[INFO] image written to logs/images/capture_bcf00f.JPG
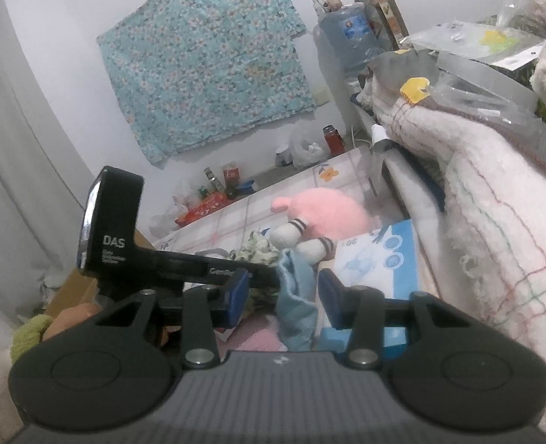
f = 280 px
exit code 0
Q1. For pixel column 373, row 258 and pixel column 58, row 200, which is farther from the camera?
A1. Pixel column 58, row 200

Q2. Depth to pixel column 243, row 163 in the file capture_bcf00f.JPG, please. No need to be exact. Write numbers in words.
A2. One hundred ninety-one centimetres

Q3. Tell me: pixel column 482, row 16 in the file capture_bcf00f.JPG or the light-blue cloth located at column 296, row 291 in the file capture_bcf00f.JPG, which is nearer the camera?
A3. The light-blue cloth located at column 296, row 291 in the file capture_bcf00f.JPG

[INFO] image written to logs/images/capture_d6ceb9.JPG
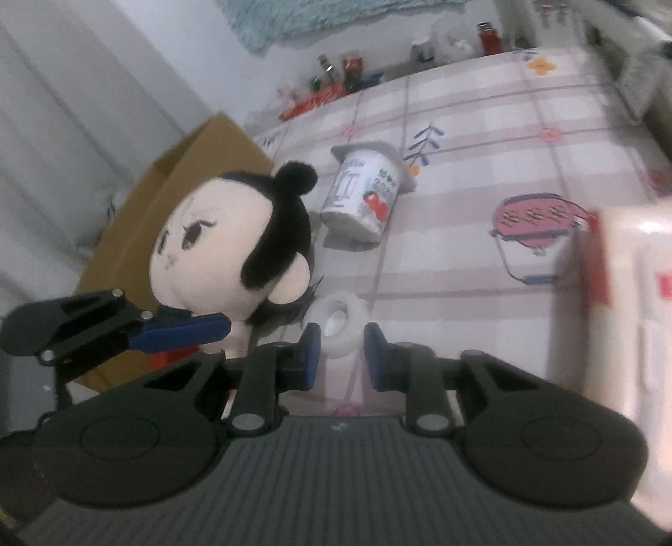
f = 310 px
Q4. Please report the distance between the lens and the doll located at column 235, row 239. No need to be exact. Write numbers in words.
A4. Twenty centimetres

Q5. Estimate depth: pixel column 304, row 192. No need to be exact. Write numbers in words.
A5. Twenty-six centimetres

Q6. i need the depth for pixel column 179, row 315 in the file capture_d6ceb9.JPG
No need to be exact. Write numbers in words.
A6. Twenty centimetres

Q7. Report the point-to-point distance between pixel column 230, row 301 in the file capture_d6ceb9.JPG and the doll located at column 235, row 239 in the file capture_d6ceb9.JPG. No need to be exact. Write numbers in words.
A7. Four centimetres

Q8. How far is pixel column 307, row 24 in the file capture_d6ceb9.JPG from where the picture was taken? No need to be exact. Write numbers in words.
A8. One hundred thirty-one centimetres

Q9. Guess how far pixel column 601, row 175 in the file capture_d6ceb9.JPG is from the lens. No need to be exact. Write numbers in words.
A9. Seventeen centimetres

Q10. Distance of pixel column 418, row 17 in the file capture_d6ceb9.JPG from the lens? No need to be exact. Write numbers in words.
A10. One hundred eighteen centimetres

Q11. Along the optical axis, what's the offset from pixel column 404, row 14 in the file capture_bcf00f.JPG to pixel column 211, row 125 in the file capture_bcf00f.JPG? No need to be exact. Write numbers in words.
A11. Sixty-one centimetres

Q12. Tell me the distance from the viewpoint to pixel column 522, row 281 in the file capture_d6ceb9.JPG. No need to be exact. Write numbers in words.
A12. Seventeen centimetres

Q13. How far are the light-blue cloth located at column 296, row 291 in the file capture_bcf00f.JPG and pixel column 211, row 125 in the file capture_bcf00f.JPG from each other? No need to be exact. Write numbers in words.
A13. One hundred seventy-four centimetres

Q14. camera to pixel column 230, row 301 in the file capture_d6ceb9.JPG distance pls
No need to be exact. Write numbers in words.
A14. Twenty centimetres

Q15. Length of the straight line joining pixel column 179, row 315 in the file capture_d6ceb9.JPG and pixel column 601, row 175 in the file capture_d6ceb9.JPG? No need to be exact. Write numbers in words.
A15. Thirty-three centimetres

